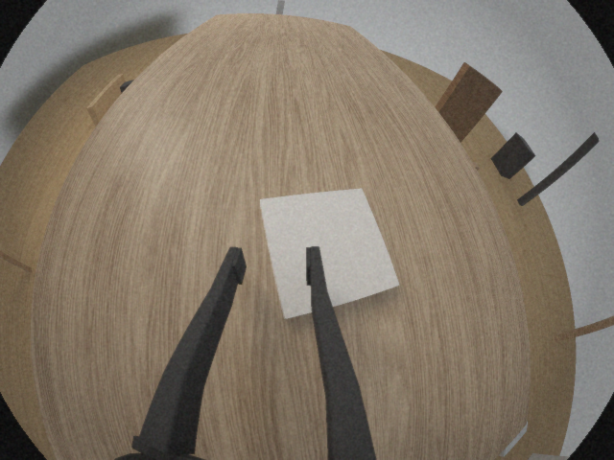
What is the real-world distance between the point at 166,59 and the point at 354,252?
0.47 metres

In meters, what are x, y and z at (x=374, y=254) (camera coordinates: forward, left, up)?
(0.148, -0.048, -0.017)

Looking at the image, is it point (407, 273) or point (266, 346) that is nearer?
point (266, 346)

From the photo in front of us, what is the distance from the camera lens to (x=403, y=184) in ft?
0.65

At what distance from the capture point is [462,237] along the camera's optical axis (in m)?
0.19

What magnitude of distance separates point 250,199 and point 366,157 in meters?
0.12

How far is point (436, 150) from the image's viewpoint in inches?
9.59

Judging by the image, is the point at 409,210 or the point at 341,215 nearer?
the point at 341,215

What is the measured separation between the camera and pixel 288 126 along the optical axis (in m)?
0.20

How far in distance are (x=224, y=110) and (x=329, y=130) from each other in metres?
0.12

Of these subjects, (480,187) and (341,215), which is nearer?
(341,215)

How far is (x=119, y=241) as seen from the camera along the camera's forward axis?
122mm

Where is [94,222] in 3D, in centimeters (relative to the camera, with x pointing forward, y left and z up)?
(12.1, 18.2, 0.6)

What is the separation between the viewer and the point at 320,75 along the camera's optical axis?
0.908 ft

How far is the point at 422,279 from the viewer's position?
0.510 ft

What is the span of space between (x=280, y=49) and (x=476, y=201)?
16.78 inches

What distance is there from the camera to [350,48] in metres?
0.40
